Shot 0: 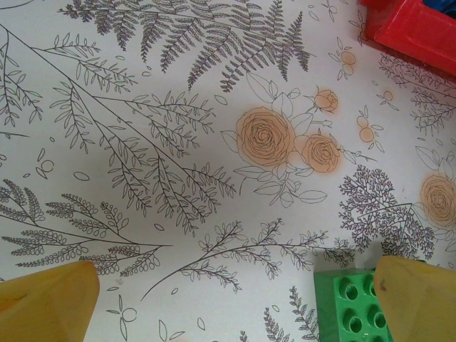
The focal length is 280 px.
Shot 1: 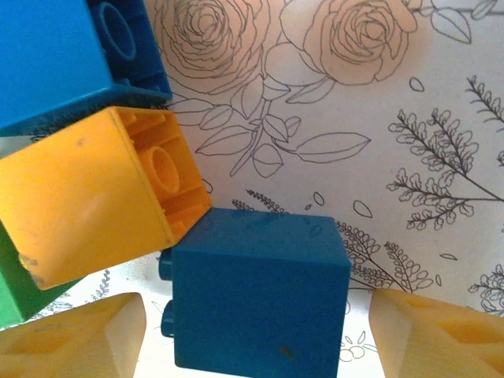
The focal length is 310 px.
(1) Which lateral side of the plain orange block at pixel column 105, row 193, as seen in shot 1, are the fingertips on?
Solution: right
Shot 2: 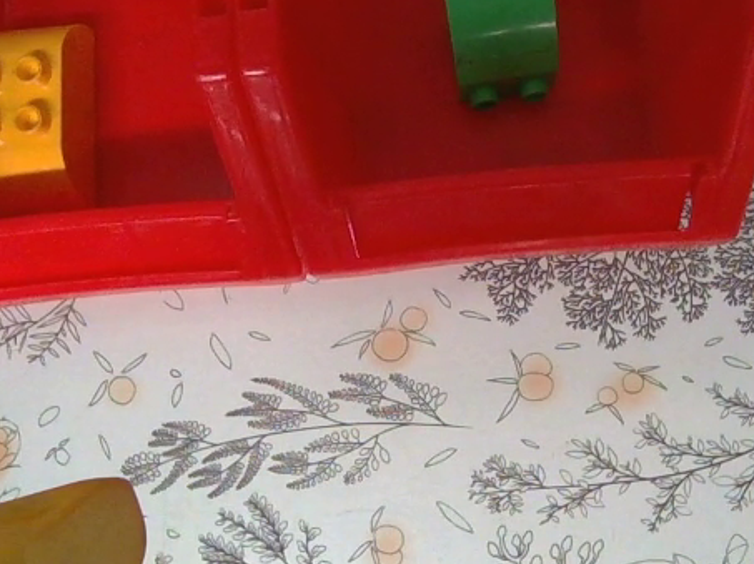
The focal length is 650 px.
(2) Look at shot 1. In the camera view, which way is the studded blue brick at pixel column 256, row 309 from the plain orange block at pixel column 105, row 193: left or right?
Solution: right
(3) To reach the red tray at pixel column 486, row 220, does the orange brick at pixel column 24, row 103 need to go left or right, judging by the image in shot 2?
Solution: right
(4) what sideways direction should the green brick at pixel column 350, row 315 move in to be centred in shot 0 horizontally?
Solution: left
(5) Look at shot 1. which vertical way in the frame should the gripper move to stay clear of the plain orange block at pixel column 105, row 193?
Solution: down
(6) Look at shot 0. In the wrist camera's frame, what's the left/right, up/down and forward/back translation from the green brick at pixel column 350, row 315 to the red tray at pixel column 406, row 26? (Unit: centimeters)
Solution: right 5.2, up 17.1, forward 3.5
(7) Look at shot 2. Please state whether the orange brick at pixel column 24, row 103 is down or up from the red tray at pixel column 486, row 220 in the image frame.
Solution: up
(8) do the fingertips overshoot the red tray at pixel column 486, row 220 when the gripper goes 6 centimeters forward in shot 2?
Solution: no
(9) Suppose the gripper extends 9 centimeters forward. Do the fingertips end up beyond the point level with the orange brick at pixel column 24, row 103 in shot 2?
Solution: no
